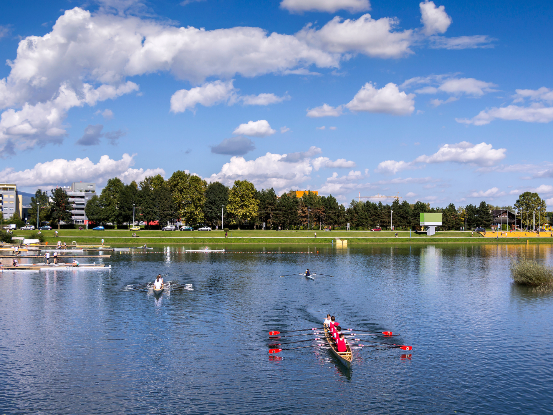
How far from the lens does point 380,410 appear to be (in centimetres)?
2168

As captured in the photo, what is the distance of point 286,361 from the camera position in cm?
2905

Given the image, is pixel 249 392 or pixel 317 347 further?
pixel 317 347

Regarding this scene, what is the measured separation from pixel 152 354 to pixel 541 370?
24038 millimetres

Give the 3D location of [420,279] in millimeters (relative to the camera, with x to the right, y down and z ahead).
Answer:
(20148, 10043, 63213)

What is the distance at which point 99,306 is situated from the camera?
149 ft

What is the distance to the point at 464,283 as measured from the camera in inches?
2320

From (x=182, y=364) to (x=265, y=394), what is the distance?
272 inches

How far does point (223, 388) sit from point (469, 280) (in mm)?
46638

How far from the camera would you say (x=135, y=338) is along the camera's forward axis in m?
34.1

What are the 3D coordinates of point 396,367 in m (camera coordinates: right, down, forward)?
(7.30, 9.67, 27.46)

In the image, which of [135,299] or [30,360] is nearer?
[30,360]

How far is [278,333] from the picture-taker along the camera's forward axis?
34645 mm

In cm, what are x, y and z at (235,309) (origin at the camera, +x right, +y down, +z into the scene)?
(-377, 963, 4407)

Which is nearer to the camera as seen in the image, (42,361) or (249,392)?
(249,392)

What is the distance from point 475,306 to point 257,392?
29.2 metres

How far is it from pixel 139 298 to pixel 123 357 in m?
20.4

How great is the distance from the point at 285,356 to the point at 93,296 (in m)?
28.8

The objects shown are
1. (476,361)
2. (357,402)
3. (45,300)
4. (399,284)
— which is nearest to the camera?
(357,402)

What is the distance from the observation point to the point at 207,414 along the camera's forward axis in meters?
21.7

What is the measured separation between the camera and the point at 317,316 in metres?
41.2

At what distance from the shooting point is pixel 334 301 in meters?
48.1

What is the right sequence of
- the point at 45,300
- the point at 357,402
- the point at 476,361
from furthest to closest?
the point at 45,300 → the point at 476,361 → the point at 357,402
